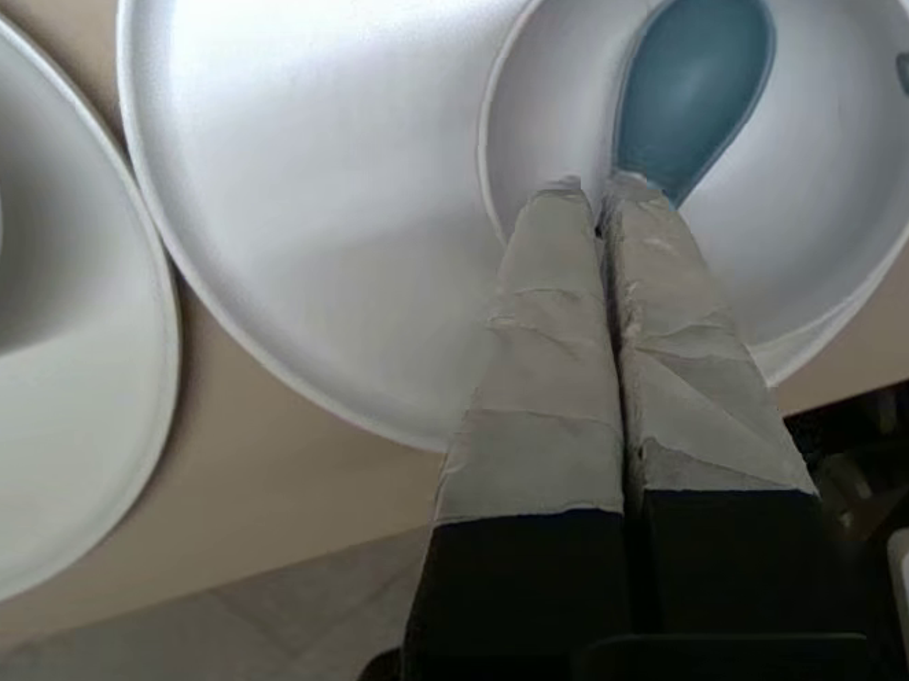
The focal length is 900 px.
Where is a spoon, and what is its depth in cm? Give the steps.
Position in the image: (692, 81)
Endpoints: (635, 48), (746, 117)
Size in the image = √((746 - 635)² + (117 - 48)²) = 131 px
True size ≈ 3.7 cm
Depth = focal length · true size / size in the image = 900 · 3.7 / 131 = 25.4 cm
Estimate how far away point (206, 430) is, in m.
0.315
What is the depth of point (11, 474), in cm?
30.8
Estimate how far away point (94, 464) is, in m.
0.306
